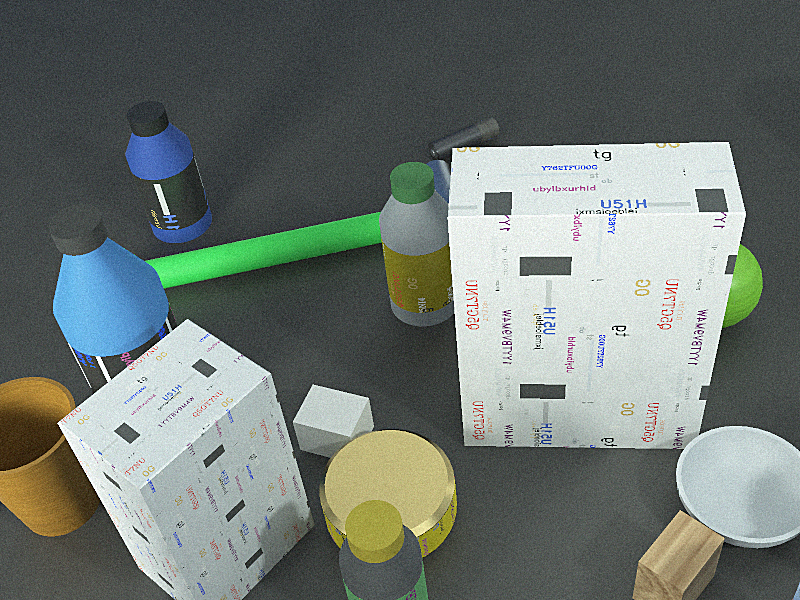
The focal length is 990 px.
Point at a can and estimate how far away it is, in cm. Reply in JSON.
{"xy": [394, 480], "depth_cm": 61.6}
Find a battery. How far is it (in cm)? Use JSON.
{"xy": [464, 138], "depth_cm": 88.1}
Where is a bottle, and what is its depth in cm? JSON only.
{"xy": [417, 247], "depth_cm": 69.1}
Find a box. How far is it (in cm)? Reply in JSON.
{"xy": [194, 466], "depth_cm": 51.1}
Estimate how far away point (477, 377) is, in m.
0.62
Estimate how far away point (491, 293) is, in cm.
56.1
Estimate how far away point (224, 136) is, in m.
0.94
